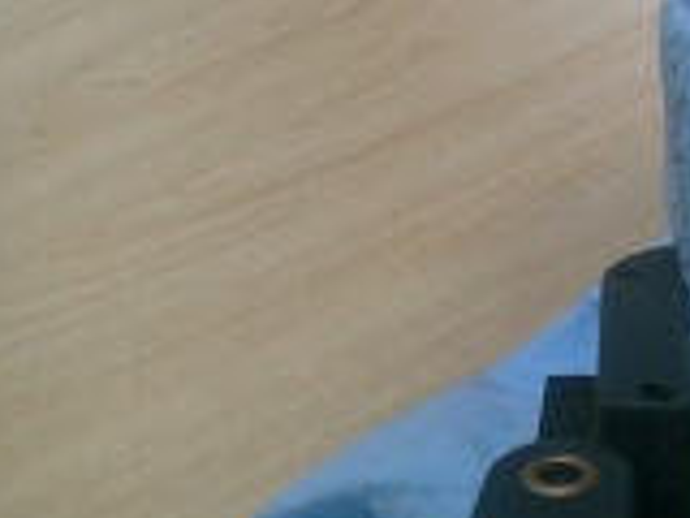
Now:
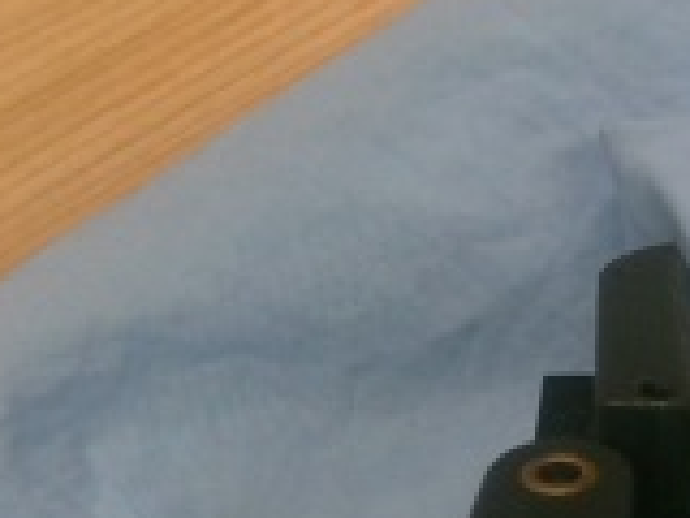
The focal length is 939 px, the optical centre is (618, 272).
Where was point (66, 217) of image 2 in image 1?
[621, 99]
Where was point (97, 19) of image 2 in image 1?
[630, 3]
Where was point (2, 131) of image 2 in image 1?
[580, 57]
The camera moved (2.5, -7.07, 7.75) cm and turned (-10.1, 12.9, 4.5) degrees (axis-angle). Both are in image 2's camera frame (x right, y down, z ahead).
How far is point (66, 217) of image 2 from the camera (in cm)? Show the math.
Same point in image 1: (621, 99)
Lens distortion: small
Without the rotation = (621, 99) rotated by (10.1, -12.9, -4.5) degrees = (379, -79)
Shift in x = 379 - 66 = 313 px
Pixels from centre = 379 - 618 = -239 px
Depth = (focal length · move right - pixels from centre · move ahead) / shift = (939 · 2.5 - (-239) · 7.75) / 313 = (2347.5 - (-1852.25)) / 313 = 4199.75 / 313 = 13.4 cm
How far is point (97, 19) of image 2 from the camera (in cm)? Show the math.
Same point in image 1: (630, 3)
Lens distortion: small
Without the rotation = (630, 3) rotated by (10.1, -12.9, -4.5) degrees = (378, -190)
Shift in x = 378 - 97 = 281 px
Pixels from centre = 378 - 618 = -240 px
Depth = (focal length · move right - pixels from centre · move ahead) / shift = (939 · 2.5 - (-240) · 7.75) / 281 = (2347.5 - (-1860)) / 281 = 4207.5 / 281 = 15.0 cm
